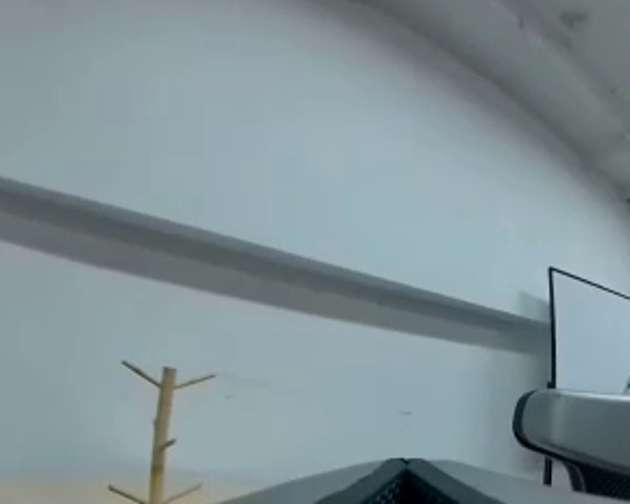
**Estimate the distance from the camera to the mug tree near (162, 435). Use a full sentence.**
The distance from the camera to the mug tree near (162, 435) comes out to 0.46 metres.

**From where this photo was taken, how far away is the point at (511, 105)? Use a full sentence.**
Measured from the camera, the point at (511, 105) is 1.95 metres away.

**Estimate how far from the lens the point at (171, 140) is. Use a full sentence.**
In camera coordinates, the point at (171, 140) has a depth of 1.10 metres.

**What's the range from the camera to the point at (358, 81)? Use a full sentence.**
By my estimate, the point at (358, 81) is 1.47 metres from the camera.

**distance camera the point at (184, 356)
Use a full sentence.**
The point at (184, 356) lies at roughly 1.04 metres from the camera.

